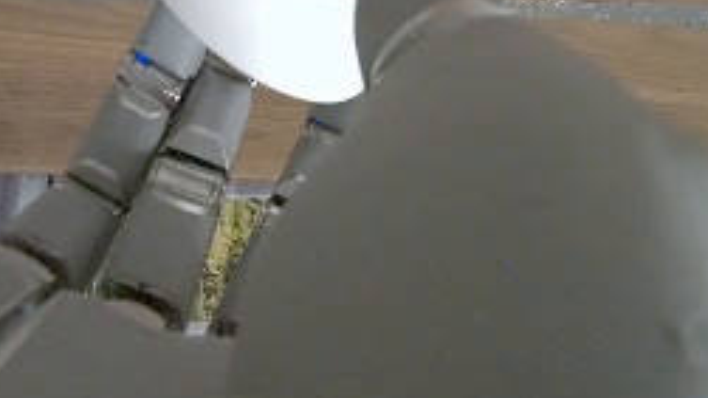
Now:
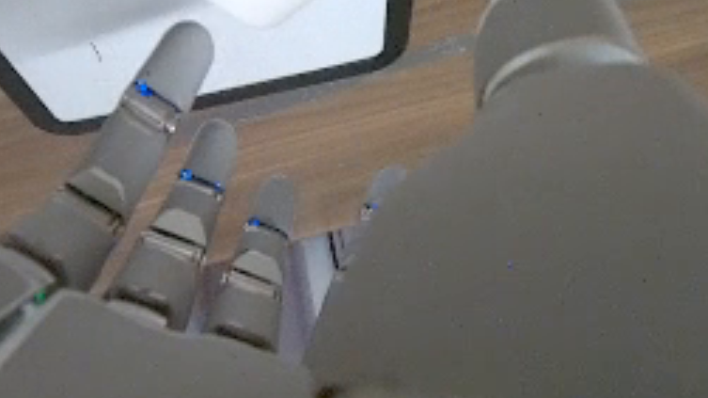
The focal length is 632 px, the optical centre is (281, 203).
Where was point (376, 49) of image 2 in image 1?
out of view
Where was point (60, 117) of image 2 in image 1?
out of view
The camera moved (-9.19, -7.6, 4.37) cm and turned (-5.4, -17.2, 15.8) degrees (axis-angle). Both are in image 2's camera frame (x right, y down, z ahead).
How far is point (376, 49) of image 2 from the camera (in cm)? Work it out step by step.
Match in image 1: out of view, so can't triangulate
Depth by eye ≈ 34.7 cm
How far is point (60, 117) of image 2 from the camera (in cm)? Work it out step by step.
Match in image 1: out of view, so can't triangulate
Depth by eye ≈ 35.1 cm
